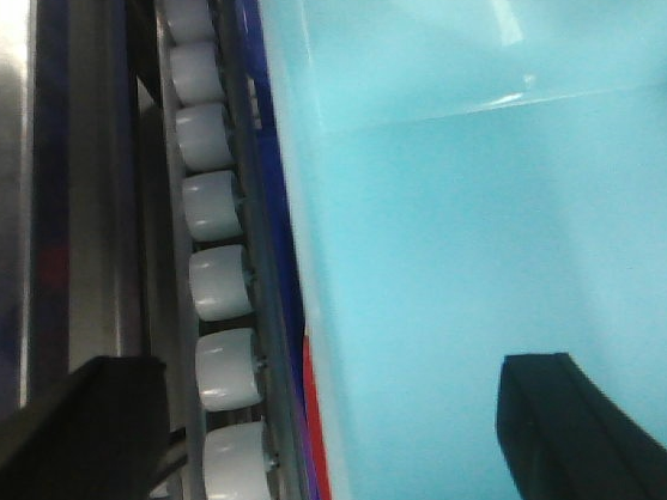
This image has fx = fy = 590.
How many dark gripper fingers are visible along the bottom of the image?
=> There are two dark gripper fingers visible.
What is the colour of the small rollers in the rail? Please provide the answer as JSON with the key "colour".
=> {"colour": "white"}
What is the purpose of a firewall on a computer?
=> A firewall monitors network traffic and blocks connections that are not permitted.
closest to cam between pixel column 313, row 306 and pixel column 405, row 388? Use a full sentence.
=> Depth-wise, of pixel column 313, row 306 and pixel column 405, row 388, the nearer is pixel column 313, row 306.
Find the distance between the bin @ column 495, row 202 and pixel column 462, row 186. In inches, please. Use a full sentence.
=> The 3D distance between the bin @ column 495, row 202 and pixel column 462, row 186 comes to 0.6 in.
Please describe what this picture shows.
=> The picture shows a close view of a light blue plastic container beside a metal rail fitted with a row of small rollers, with parts of a gripper at the lower edge.
